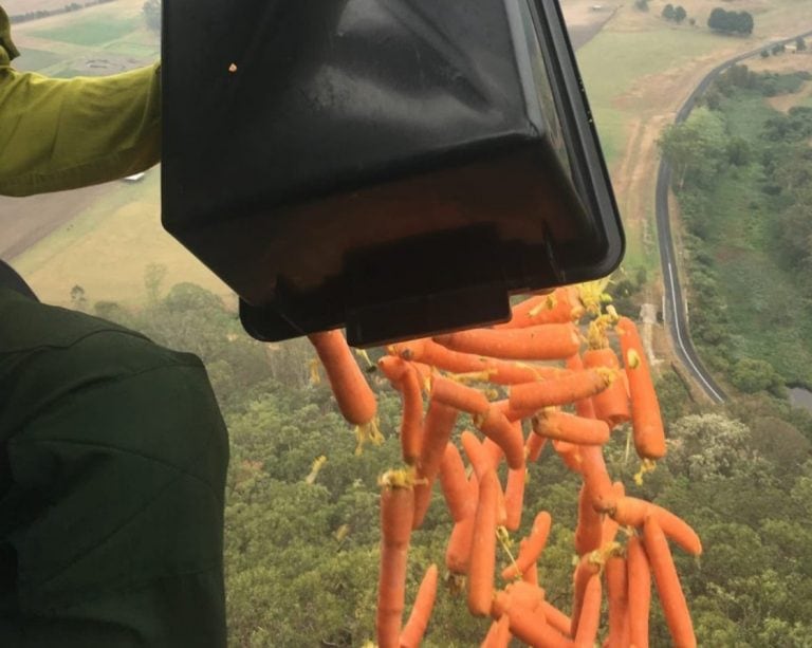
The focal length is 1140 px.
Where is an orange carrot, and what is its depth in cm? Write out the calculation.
Location: (471, 363)
Edges: (388, 348), (559, 373)
Size in the image = √((559 - 388)² + (373 - 348)²) = 173 px
Real size ≈ 19.0 cm
Distance from the camera = focal length × real size / size in the image = 1140 × 19.0 / 173 = 125.2 cm
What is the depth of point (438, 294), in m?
0.888
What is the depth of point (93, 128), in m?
0.885
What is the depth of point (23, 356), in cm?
76.1
